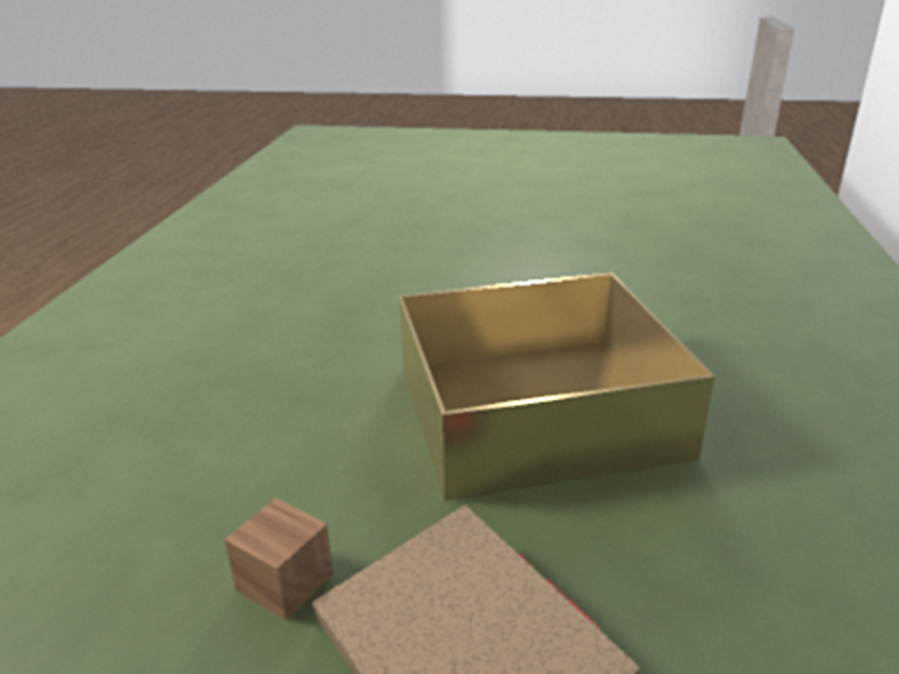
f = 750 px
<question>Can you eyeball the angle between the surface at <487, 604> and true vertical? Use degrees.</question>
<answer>81°</answer>
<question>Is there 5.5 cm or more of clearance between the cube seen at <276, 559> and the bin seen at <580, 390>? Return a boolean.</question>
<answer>True</answer>
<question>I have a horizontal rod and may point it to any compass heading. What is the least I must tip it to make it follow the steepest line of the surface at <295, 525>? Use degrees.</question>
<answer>0°</answer>
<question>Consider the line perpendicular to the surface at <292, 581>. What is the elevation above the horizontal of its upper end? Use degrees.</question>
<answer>0°</answer>
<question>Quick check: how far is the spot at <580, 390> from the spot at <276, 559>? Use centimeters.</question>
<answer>31.0 cm</answer>
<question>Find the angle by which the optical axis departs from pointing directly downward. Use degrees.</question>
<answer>61°</answer>
